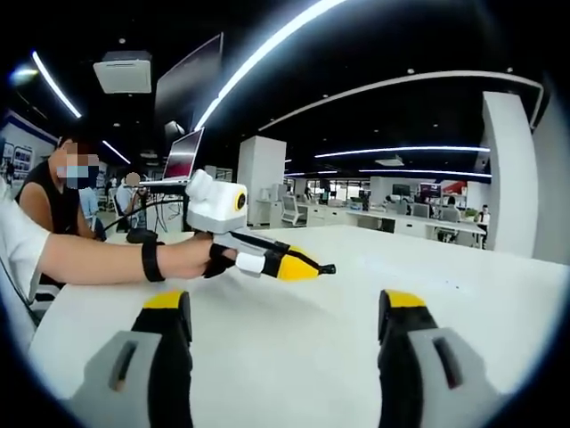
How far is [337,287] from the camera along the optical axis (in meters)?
0.295

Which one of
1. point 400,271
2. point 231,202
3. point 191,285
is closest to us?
point 231,202

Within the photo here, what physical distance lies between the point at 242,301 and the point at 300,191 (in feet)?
17.045

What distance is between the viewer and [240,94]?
2992 mm

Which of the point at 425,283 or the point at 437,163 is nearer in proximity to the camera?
the point at 425,283

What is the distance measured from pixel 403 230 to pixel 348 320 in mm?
2178

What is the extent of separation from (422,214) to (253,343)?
4210 mm

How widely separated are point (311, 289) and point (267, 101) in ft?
12.251

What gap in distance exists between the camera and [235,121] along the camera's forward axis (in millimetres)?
4162

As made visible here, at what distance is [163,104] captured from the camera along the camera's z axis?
0.788 m

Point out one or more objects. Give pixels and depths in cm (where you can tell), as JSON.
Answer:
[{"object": "monitor", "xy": [183, 156], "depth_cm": 77.3}, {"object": "person", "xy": [62, 205]}]

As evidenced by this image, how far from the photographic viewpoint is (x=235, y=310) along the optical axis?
0.215 meters

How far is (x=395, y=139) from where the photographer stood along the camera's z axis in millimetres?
3737

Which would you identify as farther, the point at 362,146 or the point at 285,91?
the point at 362,146

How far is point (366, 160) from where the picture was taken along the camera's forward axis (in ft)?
15.081

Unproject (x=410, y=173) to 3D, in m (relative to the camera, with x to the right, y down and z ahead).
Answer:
(3.630, -1.177, 4.459)

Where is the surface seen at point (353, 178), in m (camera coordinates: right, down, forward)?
(1.831, -0.942, 4.704)

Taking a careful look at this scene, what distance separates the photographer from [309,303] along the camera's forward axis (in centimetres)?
24.5
